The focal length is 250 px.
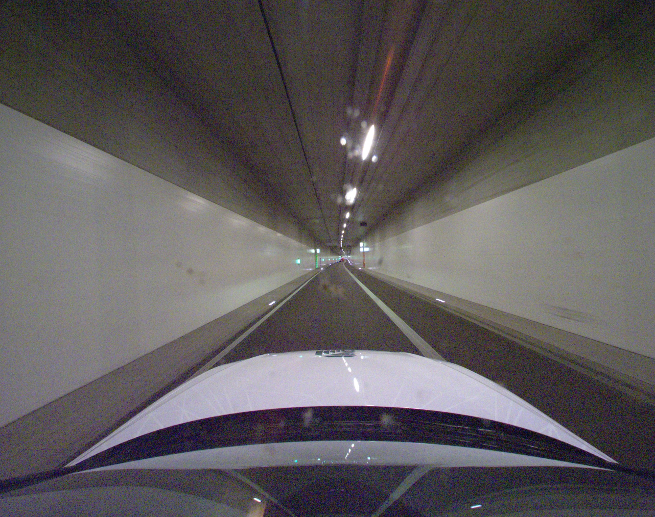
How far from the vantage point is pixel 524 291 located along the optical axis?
5695 millimetres

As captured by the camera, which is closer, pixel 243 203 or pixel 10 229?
pixel 10 229

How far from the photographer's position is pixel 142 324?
3945mm

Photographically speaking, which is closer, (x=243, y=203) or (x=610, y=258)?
(x=610, y=258)

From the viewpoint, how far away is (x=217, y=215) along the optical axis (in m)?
6.62

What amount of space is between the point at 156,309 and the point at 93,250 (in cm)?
145

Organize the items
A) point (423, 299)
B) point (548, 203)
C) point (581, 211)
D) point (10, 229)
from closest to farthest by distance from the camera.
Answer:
point (10, 229)
point (581, 211)
point (548, 203)
point (423, 299)

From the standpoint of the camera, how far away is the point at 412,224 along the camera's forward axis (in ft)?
44.6

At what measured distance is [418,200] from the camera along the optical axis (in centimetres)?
1264

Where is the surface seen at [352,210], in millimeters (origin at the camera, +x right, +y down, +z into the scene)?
(1459, -3256, 17543)

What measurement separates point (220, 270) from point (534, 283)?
765cm

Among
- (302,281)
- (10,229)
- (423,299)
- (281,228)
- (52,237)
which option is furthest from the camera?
(302,281)

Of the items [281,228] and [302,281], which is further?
[302,281]

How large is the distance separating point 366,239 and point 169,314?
3028 cm

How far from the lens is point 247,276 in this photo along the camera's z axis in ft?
28.9

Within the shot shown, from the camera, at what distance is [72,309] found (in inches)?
115

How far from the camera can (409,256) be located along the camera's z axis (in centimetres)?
1431

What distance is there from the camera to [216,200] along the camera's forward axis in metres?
6.59

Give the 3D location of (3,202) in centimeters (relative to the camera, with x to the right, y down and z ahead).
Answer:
(-314, -52, 234)

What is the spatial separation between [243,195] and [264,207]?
2.58 m

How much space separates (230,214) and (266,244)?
4.03 m

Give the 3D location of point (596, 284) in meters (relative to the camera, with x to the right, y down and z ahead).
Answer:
(4.45, 0.45, 4.13)

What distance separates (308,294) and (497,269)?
23.7 feet
